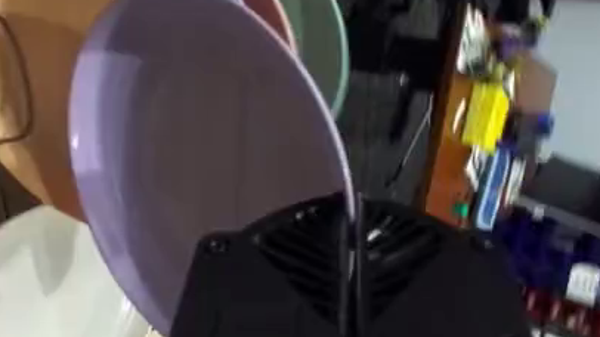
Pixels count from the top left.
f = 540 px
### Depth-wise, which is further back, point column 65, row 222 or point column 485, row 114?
point column 485, row 114

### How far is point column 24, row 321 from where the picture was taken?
15.2 inches

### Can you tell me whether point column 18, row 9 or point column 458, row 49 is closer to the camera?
point column 18, row 9

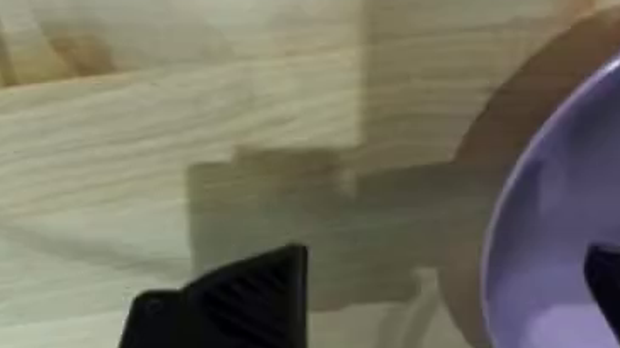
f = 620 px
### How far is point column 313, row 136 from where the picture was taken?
9.2 inches

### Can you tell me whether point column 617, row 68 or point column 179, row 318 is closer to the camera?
point column 179, row 318

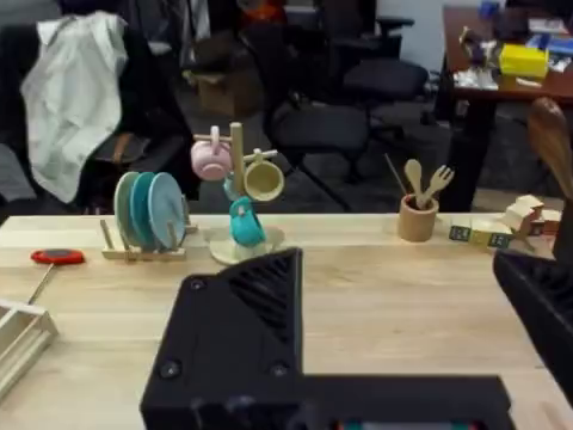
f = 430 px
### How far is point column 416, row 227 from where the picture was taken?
27.3 inches

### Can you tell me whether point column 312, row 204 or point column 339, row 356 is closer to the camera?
point column 339, row 356

